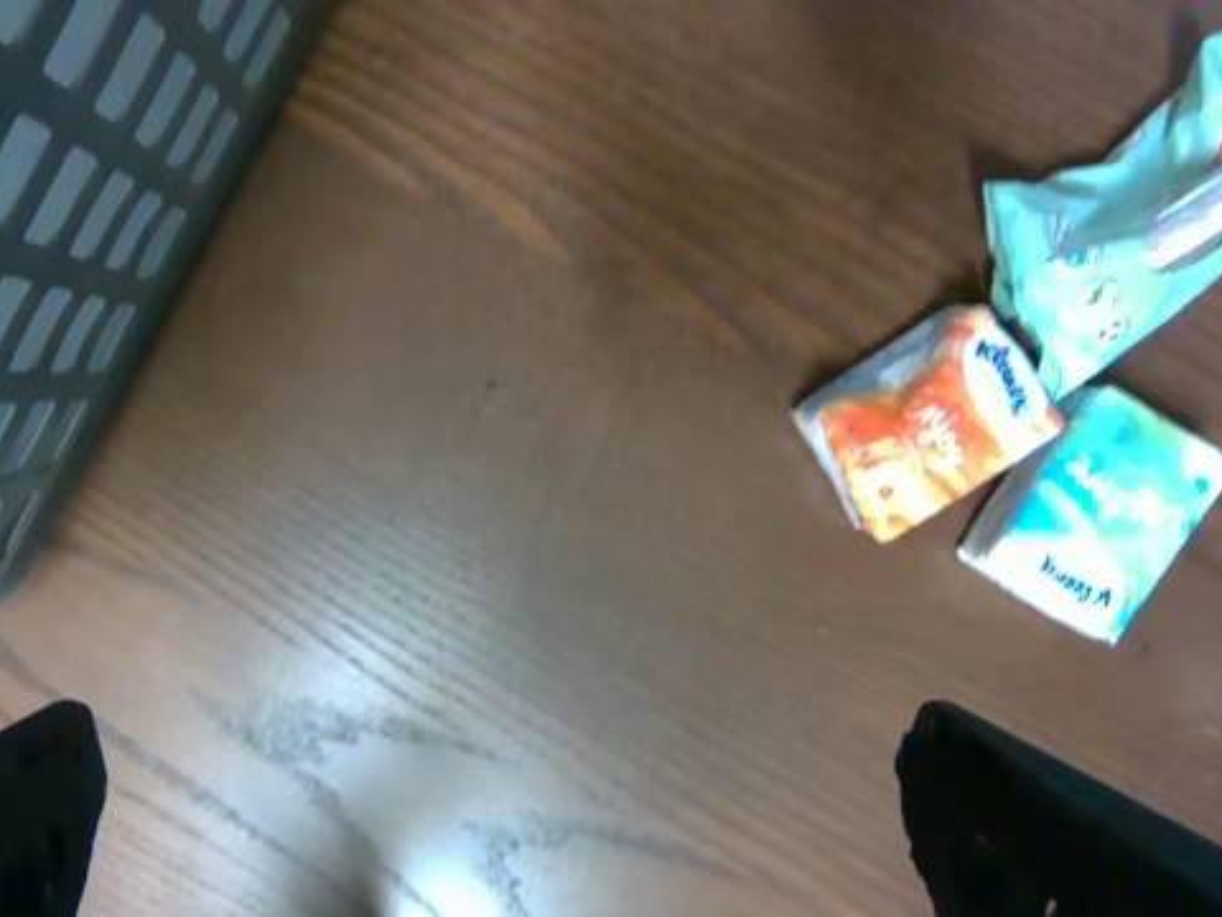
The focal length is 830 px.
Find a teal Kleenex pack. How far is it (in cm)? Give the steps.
Pixel: (1093, 510)
Edge pixels: (1030, 603), (1160, 417)
Apparent size = sqrt((1160 - 1030)^2 + (603 - 417)^2) = 227 px
Real size: about 7.4 cm
Distance from the camera = focal length * real size / apparent size = 830 * 7.4 / 227 = 27.1 cm
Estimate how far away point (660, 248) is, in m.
0.309
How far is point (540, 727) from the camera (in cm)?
31.7
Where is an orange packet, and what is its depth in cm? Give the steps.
Pixel: (930, 419)
Edge pixels: (832, 477), (1024, 357)
Apparent size = sqrt((1024 - 832)^2 + (477 - 357)^2) = 226 px
Real size: about 7.4 cm
Distance from the camera = focal length * real size / apparent size = 830 * 7.4 / 226 = 27.2 cm
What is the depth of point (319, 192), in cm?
31.6
